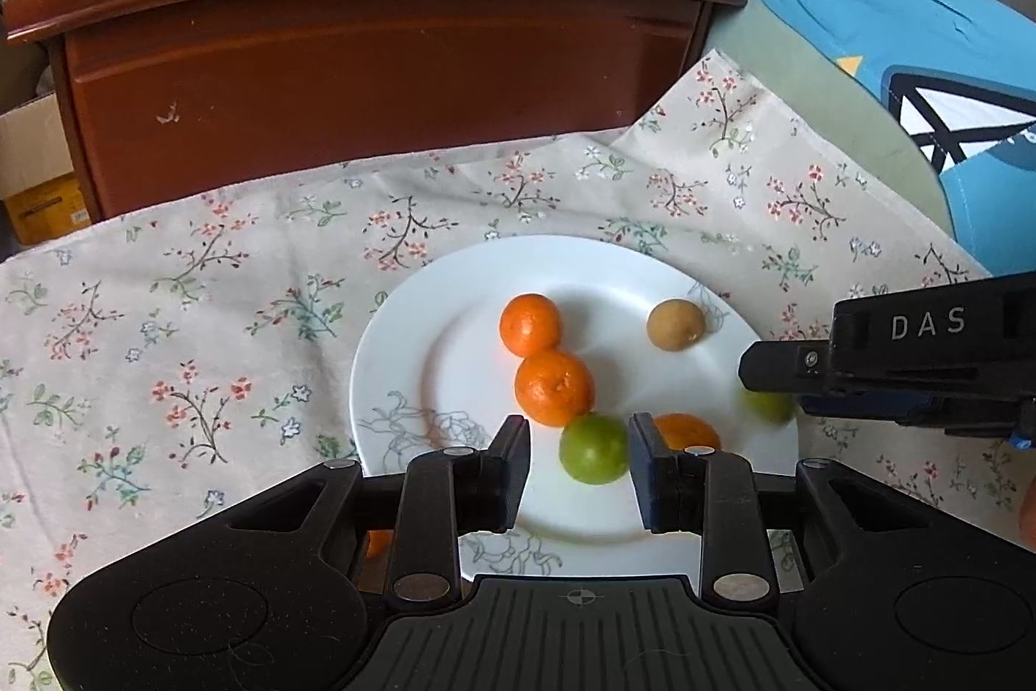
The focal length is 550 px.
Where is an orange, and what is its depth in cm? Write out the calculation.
Location: (554, 383)
Endpoints: (519, 404), (588, 370)
Size in the image = sqrt((588 - 519)^2 + (404 - 370)^2) = 77 px
Real size ≈ 3.2 cm
Distance from the camera = focal length * real size / size in the image = 550 * 3.2 / 77 = 22.9 cm
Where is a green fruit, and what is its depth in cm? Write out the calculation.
Location: (595, 456)
Endpoints: (594, 413), (594, 484)
Size in the image = 484 - 413 = 71 px
Real size ≈ 2.9 cm
Distance from the camera = focal length * real size / size in the image = 550 * 2.9 / 71 = 22.5 cm
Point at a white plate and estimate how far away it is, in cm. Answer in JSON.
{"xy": [433, 373], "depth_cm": 24.0}
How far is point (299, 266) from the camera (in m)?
0.274
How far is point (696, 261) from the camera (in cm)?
34.5
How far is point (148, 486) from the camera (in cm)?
16.6
